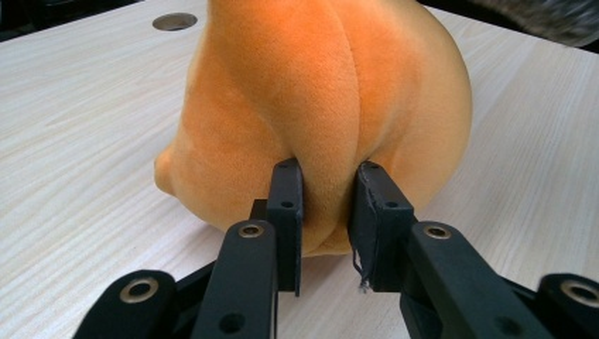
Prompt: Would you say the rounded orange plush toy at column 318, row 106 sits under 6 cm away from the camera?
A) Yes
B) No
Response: B

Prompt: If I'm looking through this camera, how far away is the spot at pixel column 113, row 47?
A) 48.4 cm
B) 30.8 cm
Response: B

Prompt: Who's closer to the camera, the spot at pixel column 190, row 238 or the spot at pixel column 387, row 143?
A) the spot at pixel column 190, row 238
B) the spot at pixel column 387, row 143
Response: B

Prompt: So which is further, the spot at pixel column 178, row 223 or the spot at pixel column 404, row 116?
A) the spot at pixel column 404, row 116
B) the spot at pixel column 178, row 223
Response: B

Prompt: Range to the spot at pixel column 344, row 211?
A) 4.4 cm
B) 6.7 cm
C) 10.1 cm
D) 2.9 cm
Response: C

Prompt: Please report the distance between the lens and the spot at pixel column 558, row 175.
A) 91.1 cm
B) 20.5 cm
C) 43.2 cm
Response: B

